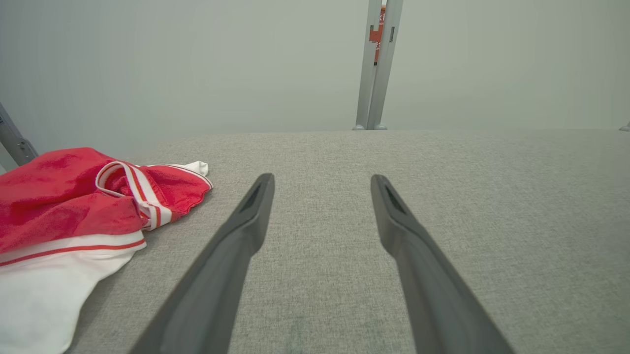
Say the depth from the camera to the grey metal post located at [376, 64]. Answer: The camera is 628 millimeters from the grey metal post located at [376, 64].
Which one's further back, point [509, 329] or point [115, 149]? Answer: Point [115, 149] is farther.
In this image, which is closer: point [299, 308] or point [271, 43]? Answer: Should be point [299, 308].
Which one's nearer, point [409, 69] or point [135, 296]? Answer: Point [135, 296] is closer.
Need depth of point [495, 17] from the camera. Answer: Estimated at 576 millimeters.
